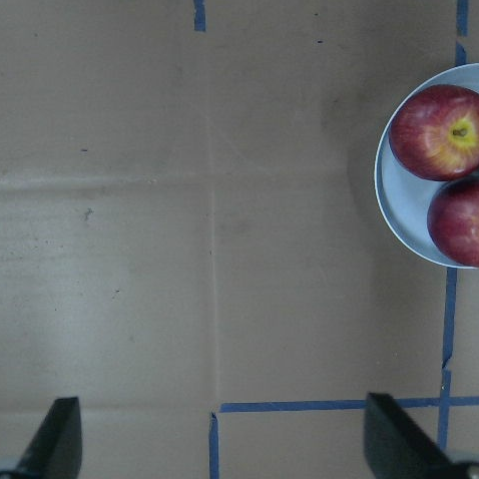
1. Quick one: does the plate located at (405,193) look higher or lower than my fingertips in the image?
Higher.
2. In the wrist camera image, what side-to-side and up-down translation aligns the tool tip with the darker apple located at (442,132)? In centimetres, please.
18.6 cm to the right and 12.0 cm up.
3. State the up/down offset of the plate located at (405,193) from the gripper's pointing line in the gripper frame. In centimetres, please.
7.2 cm up.
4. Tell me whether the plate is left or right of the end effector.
Right.
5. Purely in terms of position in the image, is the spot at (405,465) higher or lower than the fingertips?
Lower.
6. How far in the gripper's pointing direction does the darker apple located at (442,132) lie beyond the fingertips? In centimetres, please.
~21.7 cm.
